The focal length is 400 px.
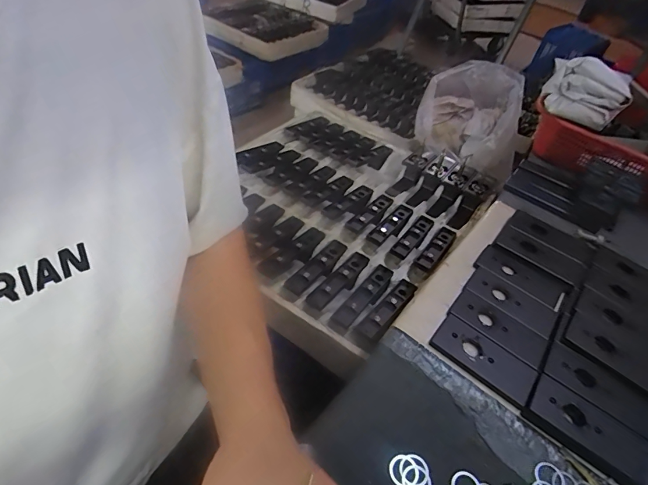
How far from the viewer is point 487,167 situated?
1.115 m

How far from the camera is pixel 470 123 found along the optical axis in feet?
3.773

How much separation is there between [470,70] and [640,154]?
68.6 centimetres

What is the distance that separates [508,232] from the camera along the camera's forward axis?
21.61 inches

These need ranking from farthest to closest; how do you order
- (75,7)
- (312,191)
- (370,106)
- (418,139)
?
(370,106) > (418,139) > (312,191) > (75,7)

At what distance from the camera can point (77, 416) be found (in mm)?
284

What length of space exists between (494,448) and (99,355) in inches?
13.49

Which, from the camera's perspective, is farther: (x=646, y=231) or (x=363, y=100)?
(x=363, y=100)

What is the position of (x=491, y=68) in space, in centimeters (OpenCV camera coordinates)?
(48.1, -50.1, 114.8)

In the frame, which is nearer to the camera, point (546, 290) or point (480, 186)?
point (546, 290)

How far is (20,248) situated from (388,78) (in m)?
1.595

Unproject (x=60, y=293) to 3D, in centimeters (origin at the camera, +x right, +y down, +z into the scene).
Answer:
(-15.5, 3.0, 23.8)

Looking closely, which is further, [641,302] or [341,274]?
[341,274]

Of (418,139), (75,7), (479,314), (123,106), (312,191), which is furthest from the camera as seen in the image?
(418,139)

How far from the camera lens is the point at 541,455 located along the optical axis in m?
0.367

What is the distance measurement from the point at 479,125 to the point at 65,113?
1159mm

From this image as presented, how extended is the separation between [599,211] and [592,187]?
6.7 centimetres

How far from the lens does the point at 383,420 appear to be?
381mm

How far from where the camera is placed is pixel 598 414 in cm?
38.1

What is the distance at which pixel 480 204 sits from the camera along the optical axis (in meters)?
0.832

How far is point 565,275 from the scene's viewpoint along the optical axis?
0.506 meters

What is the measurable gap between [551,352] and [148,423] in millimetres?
409

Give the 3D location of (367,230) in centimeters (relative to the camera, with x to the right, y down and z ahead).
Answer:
(9.0, -2.5, 82.8)
